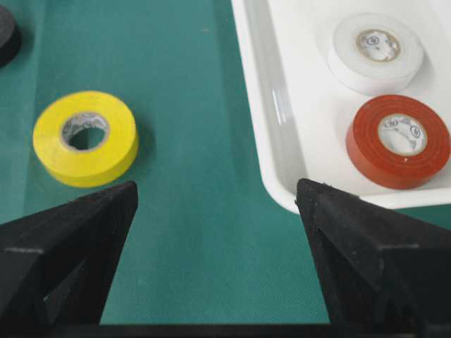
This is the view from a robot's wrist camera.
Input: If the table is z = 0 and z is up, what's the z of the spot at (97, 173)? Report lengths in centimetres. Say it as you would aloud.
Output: two centimetres
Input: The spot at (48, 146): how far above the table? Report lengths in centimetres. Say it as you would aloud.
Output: two centimetres
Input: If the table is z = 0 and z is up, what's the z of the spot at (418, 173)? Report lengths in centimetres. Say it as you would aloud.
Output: two centimetres
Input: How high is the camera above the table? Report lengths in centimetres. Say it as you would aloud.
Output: thirty centimetres
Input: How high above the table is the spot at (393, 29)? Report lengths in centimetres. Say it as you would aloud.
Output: two centimetres
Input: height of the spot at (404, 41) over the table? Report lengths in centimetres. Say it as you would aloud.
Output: two centimetres
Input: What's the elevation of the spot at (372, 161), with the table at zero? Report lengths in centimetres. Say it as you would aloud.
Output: two centimetres
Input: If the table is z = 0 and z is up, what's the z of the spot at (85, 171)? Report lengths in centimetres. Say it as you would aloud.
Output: two centimetres
